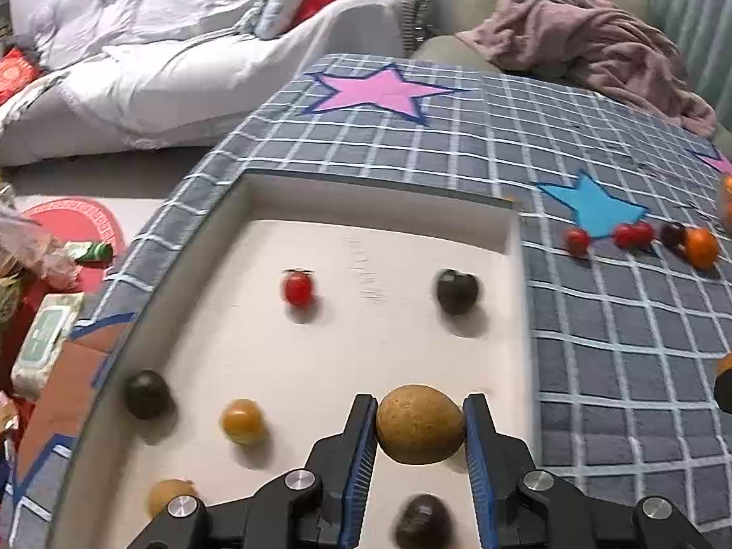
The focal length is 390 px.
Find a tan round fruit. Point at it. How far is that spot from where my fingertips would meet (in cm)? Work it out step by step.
Where the fingertips would meet: pixel (420, 407), depth: about 13.1 cm
Tan round fruit: pixel (421, 428), depth: about 10.3 cm
Forward = object depth - fingertip depth = 10.3 - 13.1 = -2.8 cm
Right of the fingertips: about 0.0 cm
Down from the fingertips: about -0.1 cm
Distance = sqrt(forward^2 + right^2 + down^2) = sqrt((-2.8)^2 + 0.0^2 + (-0.1)^2) = 2.8 cm
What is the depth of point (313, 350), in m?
0.21
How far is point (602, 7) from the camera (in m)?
0.78
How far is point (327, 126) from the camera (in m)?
0.39
